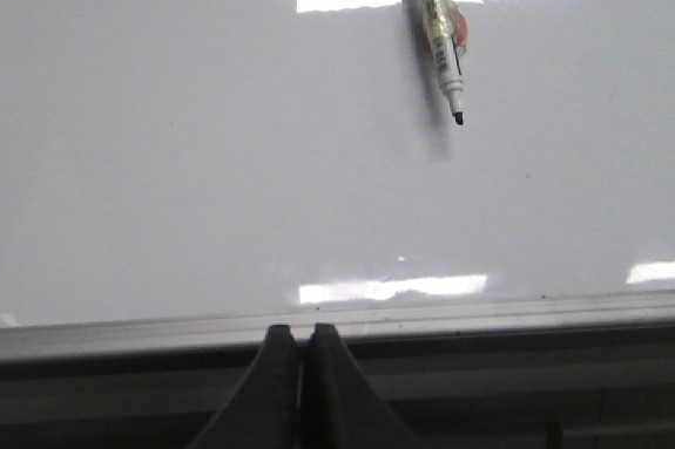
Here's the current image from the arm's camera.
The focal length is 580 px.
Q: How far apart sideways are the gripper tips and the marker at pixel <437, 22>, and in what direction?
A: 8.9 centimetres right
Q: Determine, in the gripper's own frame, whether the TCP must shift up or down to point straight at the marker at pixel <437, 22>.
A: up
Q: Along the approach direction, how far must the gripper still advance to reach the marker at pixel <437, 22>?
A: approx. 27.7 centimetres
